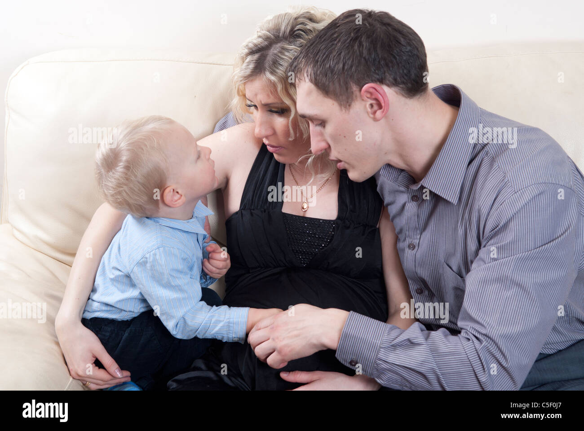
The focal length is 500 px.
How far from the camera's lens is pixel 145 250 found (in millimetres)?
1174

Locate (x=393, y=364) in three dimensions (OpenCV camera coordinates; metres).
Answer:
(0.22, 0.32, 1.06)

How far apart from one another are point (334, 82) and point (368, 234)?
0.47 metres

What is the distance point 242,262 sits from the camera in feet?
4.83

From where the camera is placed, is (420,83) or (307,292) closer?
(420,83)

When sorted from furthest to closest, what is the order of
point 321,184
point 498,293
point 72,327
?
point 321,184, point 72,327, point 498,293

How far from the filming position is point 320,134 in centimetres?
122

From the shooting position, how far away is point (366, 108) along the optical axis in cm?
113

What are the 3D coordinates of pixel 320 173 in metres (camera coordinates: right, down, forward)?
(0.08, -0.13, 1.50)

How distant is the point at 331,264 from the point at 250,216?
27cm

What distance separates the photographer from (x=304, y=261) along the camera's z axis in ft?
4.67

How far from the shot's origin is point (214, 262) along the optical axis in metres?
1.35

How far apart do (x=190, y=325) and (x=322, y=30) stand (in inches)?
30.6

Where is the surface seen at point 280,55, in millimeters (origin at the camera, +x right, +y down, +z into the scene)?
(-30, -425, 1325)

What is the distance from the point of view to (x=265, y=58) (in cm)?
134

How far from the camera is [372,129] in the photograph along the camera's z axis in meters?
1.17

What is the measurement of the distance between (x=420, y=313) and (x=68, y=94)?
4.04 feet

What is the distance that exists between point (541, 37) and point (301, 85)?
3.35 ft

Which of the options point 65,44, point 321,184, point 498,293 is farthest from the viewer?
point 65,44

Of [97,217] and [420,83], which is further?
[97,217]

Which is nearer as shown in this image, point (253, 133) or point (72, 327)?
point (72, 327)

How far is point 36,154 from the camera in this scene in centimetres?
154

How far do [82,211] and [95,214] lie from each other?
0.15m
